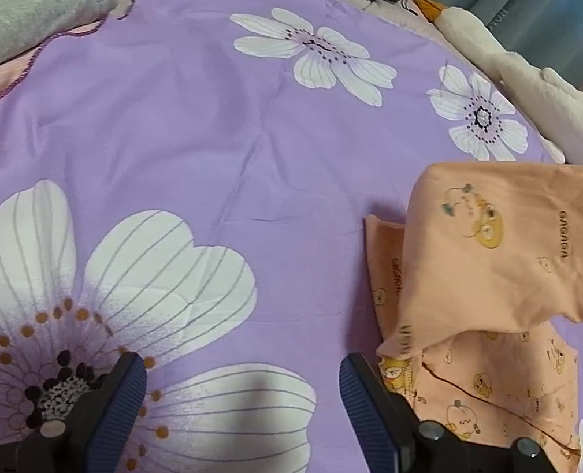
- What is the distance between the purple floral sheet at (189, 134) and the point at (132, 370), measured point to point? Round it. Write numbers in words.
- Seven inches
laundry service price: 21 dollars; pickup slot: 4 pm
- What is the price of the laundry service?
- The laundry service costs 21 dollars.
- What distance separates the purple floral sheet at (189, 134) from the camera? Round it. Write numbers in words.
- Nine inches
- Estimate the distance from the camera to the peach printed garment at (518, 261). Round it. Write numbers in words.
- Eight inches
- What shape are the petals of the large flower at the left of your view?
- They are broad and rounded, some with a notch at the tip.
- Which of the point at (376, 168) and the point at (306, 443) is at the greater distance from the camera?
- The point at (376, 168)
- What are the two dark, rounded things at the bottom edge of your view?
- They are the fingers of your gripper.
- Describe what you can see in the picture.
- A dark gripper is over a purple sheet with big white flowers, near peach printed fabric that is partly lifted and partly lying folded.
